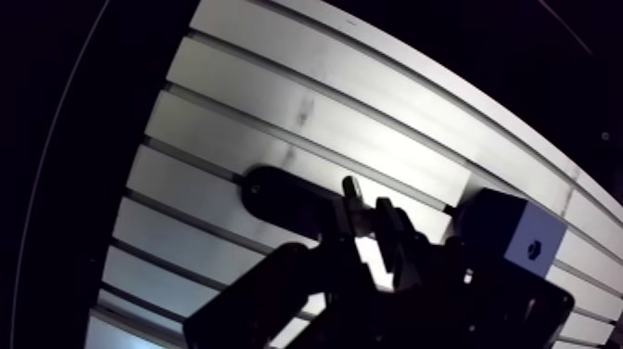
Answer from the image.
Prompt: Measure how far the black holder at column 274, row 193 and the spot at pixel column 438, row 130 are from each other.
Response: 16.4 centimetres

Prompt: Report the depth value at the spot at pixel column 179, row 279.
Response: 30.8 centimetres

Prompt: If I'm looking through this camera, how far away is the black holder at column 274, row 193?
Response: 29.1 centimetres

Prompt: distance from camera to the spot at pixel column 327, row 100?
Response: 30.0 centimetres

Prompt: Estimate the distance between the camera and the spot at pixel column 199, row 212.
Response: 30.1 centimetres

